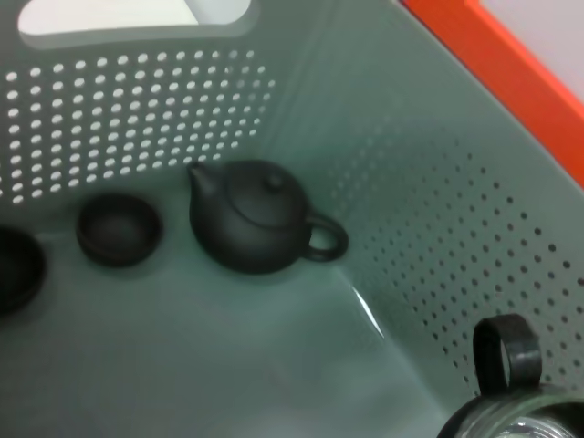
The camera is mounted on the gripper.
the dark teapot width:
8.4 cm
the dark teapot depth (from camera):
32.8 cm
